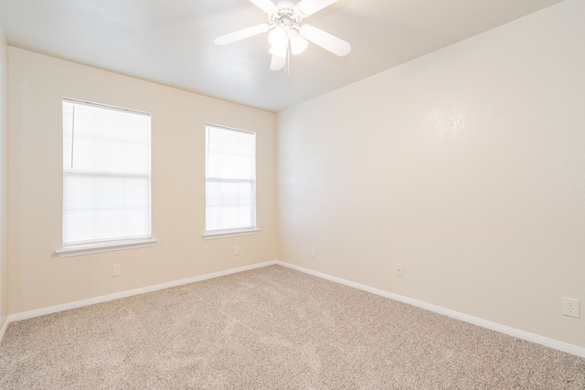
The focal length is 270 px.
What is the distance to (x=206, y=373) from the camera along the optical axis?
1.67 m

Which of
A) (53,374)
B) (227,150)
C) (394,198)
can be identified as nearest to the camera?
(53,374)

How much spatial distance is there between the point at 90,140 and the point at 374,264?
3335mm

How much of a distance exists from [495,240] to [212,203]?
10.4 feet

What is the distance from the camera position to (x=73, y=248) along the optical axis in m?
2.62

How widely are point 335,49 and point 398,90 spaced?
1.24m

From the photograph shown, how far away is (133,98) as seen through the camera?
3.01 metres

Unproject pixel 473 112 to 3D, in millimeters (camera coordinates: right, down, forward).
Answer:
(1542, -703, 2275)

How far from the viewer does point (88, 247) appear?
2.69 meters

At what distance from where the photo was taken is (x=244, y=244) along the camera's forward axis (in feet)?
13.0

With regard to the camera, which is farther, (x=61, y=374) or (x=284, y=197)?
(x=284, y=197)

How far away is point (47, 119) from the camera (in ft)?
8.28

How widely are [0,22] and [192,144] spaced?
71.8 inches

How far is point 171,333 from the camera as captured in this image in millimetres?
2154

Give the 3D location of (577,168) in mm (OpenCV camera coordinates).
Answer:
(1947, -181, 1821)

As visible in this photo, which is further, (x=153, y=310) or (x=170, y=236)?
(x=170, y=236)

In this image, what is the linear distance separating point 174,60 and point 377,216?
265 cm

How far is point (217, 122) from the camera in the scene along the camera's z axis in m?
3.68

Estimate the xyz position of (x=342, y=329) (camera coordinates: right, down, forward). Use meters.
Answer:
(0.41, 1.11, 2.21)

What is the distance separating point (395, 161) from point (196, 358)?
8.19ft

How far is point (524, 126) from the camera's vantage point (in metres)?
2.03

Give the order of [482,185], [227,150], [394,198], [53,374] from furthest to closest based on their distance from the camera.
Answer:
[227,150] > [394,198] > [482,185] > [53,374]

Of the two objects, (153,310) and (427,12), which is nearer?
(427,12)
